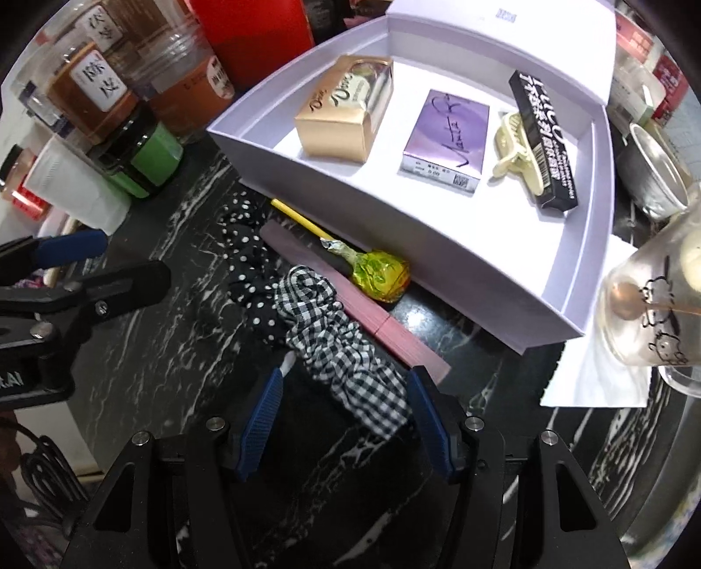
depth check: point column 246, row 224 beyond the gingham scrunchie at column 346, row 350?
1: No 2: Yes
Answer:
2
How far into the scene is the pink box at column 351, row 307, counting from the camera?
1: 79 mm 2: 135 mm
Answer:
2
checking depth order, point column 325, row 89 or point column 435, row 483 nearer the camera?
1: point column 435, row 483 2: point column 325, row 89
Answer:
1
depth from camera for point column 392, row 354
1: 59 mm 2: 39 mm 3: 89 mm 4: 136 mm
Answer:
4
Checking: how far is point column 469, row 298 from my camera right now?
1: 174 mm 2: 117 mm
Answer:
2
